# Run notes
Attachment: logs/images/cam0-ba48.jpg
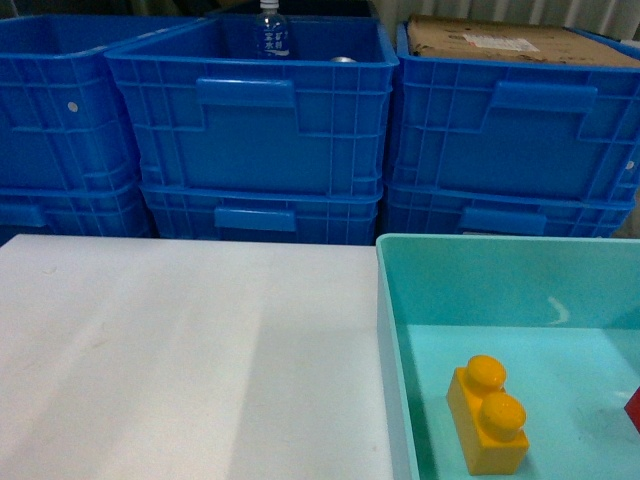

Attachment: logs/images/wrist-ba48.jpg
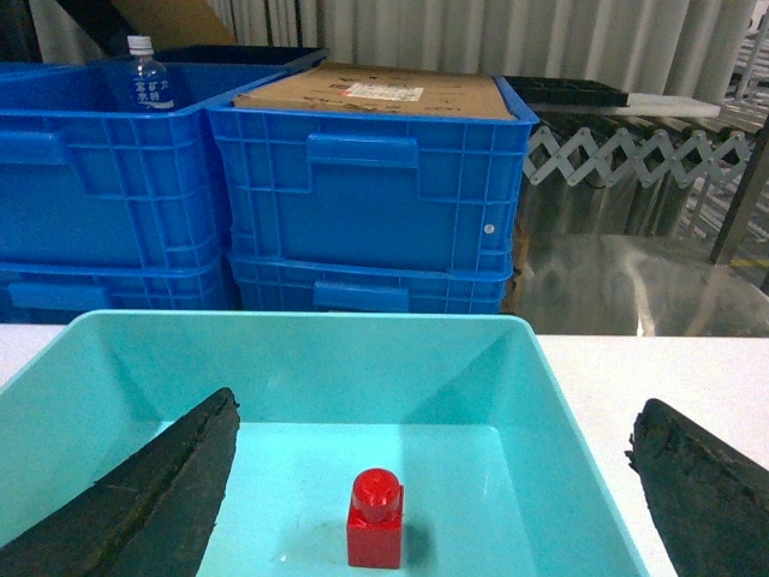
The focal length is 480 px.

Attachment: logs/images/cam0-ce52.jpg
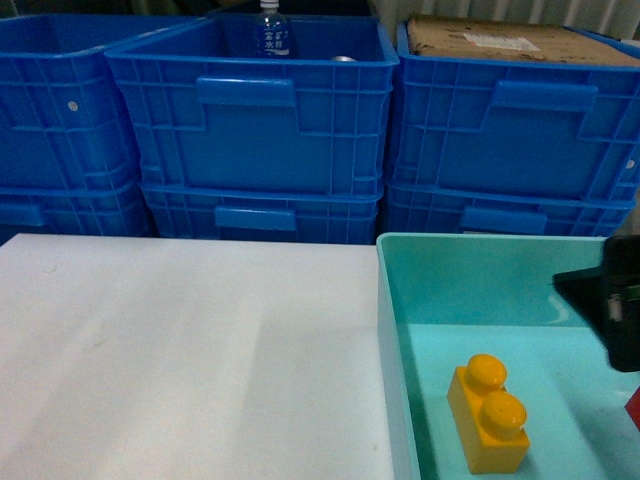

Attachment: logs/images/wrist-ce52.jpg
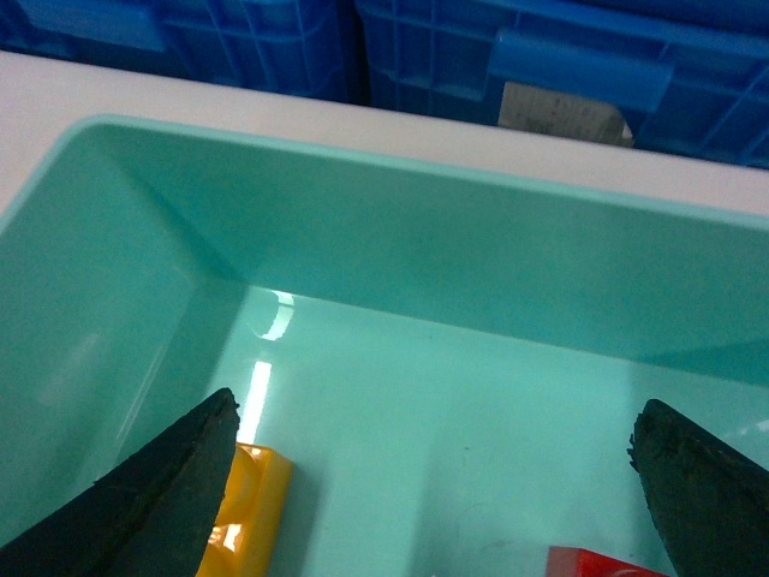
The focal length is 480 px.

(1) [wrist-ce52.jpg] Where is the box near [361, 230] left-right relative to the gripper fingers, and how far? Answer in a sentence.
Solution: The left/right displacement of the box near [361, 230] relative to the tool tip is 21 millimetres to the left.
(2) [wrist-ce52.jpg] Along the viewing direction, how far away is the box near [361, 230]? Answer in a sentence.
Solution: Relative to the camera, the box near [361, 230] sits at a depth of 183 millimetres.
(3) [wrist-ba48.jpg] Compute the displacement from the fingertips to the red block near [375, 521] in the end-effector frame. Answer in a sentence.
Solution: The end effector reaches the red block near [375, 521] with its fingertips after moving 19 millimetres to the left, 165 millimetres down and 90 millimetres forward.
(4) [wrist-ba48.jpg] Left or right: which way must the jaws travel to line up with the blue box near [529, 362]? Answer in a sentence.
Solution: To line up with the blue box near [529, 362], the gripper must shift right.
